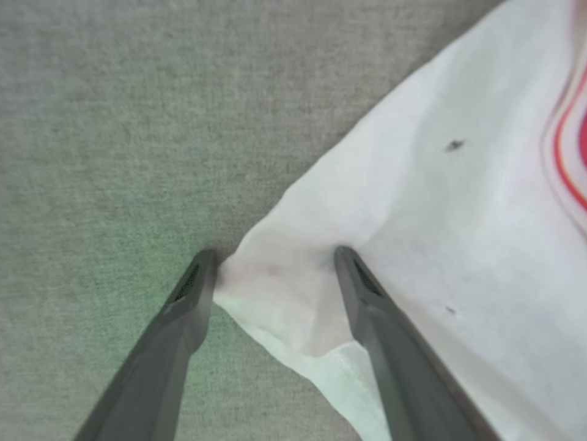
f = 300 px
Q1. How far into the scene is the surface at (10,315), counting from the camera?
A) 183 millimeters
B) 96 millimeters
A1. B)

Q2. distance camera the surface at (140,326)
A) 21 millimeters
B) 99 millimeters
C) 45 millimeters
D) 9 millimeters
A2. B)

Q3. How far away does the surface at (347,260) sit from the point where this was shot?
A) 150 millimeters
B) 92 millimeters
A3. B)

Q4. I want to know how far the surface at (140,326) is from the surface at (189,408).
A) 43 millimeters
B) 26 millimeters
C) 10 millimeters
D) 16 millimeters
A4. A)

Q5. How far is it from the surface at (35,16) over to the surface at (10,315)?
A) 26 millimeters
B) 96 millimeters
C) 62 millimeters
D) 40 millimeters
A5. B)

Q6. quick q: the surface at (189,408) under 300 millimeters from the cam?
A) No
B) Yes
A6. B)

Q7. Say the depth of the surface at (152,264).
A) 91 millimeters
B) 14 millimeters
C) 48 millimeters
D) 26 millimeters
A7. A)

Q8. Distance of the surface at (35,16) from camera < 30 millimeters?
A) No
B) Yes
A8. A)

